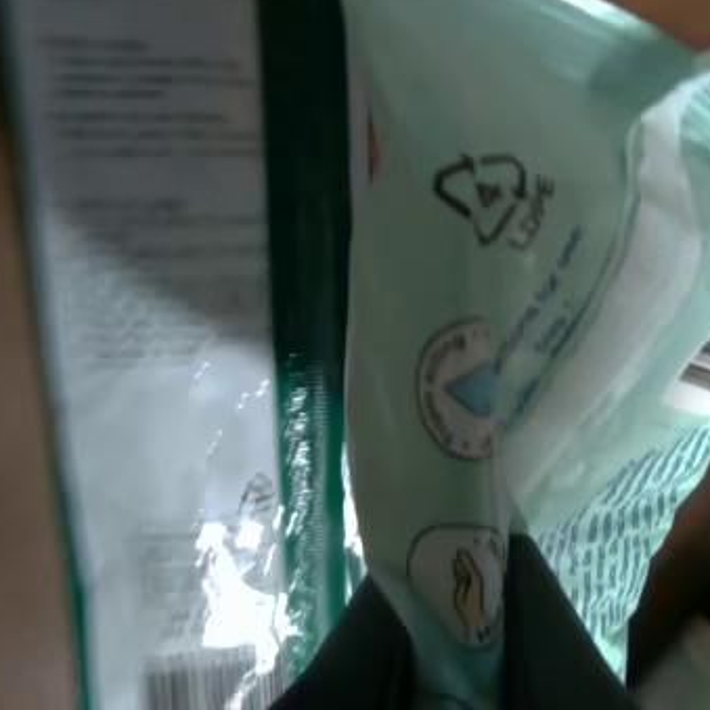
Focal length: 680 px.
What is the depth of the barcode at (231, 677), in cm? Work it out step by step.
Physical span ≈ 3.6 cm
Edge pixels: (145, 677), (285, 677)
Apparent span = 285 - 145 = 140 px
Depth = focal length · physical span / apparent span = 680 · 3.6 / 140 = 17.5 cm
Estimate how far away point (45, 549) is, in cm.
17.0
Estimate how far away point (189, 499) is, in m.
0.166
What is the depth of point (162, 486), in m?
0.165
